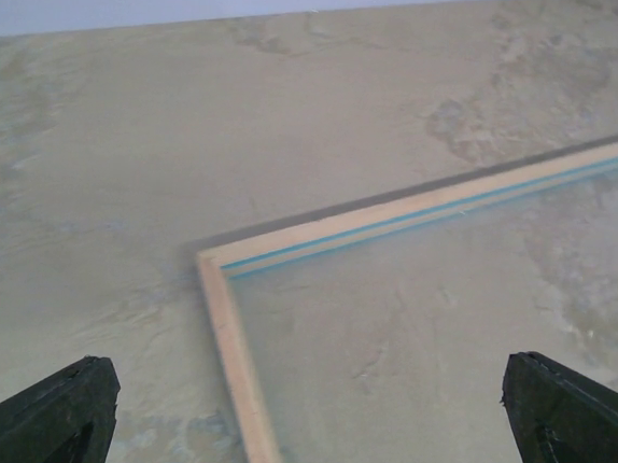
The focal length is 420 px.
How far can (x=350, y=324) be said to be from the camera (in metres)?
0.301

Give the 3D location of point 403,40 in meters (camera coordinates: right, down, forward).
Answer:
(0.100, -0.203, 0.446)

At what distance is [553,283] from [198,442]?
28.9 centimetres

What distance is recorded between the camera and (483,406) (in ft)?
0.941

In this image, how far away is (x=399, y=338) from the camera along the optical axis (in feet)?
0.987

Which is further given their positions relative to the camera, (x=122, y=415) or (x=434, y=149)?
(x=434, y=149)

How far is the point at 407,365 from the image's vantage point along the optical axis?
0.293 metres

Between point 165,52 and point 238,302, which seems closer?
point 238,302

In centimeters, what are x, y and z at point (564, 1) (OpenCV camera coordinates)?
(31.4, -28.3, 51.4)

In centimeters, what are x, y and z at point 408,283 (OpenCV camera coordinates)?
(7.6, 4.0, 32.1)

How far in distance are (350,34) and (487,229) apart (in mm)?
247

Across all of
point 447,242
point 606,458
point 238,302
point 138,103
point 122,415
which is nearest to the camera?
point 606,458

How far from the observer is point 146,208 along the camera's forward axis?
0.323 meters

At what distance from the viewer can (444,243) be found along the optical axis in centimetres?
34.0

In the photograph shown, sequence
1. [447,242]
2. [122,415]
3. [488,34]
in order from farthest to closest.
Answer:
[488,34]
[447,242]
[122,415]

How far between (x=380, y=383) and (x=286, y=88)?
0.271 metres

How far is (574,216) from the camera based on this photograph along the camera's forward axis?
0.368 meters

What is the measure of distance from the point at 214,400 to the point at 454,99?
0.347 m

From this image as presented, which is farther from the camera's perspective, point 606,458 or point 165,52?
point 165,52

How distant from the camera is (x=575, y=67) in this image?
0.461 metres

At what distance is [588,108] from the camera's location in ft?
1.423

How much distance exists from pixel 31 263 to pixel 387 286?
0.844 ft

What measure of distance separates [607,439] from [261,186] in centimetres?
30.0
